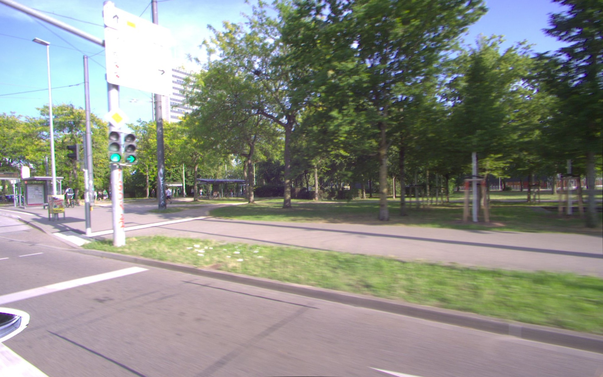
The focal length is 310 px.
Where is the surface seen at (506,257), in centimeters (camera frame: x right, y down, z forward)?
(379, 113, 571)

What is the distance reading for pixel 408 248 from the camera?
668 centimetres

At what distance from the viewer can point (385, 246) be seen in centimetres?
698

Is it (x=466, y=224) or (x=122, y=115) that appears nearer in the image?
(x=122, y=115)

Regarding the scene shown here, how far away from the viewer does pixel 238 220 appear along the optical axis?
1326cm

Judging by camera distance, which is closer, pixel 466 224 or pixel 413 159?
pixel 466 224

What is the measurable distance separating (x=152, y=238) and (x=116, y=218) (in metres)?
8.03

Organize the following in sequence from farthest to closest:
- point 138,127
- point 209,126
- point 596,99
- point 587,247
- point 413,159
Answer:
point 138,127 > point 209,126 > point 413,159 > point 596,99 > point 587,247

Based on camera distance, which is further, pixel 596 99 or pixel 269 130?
pixel 269 130

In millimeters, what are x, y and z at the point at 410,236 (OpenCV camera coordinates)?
(2848, 1068, 8128)

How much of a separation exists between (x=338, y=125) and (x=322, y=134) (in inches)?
136

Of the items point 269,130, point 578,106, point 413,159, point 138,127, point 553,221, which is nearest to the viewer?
point 578,106

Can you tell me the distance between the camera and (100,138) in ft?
113

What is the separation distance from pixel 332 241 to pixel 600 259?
5.07 m

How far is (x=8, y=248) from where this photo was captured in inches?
352

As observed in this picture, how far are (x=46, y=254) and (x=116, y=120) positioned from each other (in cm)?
383

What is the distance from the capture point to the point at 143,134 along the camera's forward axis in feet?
138

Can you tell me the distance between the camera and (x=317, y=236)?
8544 millimetres

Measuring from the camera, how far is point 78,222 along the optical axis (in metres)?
14.3

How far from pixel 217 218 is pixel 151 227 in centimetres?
305

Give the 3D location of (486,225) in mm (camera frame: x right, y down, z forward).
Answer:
(5716, 936, 9545)

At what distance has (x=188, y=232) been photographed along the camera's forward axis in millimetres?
10396

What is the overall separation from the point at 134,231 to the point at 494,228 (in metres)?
12.2
